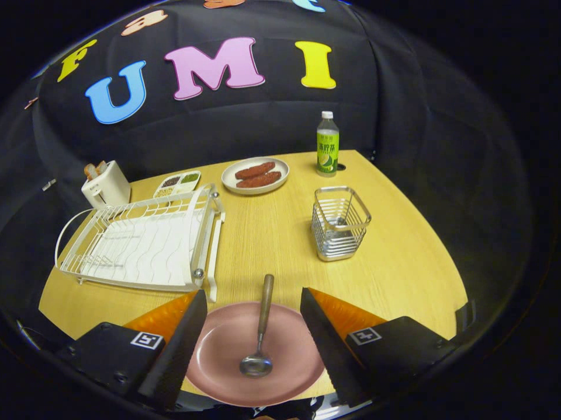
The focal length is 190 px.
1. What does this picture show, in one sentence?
It shows a wooden table with kitchen items on it, seen from above a gripper, with a dark cloth and colourful letters behind.
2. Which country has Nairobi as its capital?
Kenya
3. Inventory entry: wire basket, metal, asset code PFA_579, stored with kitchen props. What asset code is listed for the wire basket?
PFA_579
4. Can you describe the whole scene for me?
A light wooden table holds a pink plate with a spoon on it, a white dish rack, a metal wire basket, a bottle with a green label and a plate of reddish-brown food. Colourful cut-out letters hang on a black cloth behind the table. The two jaws of a gripper reach in from the bottom of the view.
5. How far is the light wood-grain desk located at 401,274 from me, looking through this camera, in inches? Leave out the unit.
10.8
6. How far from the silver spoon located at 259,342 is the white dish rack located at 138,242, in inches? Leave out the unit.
15.2
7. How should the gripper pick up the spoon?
Close the jaws gently around its handle and lift it straight up.
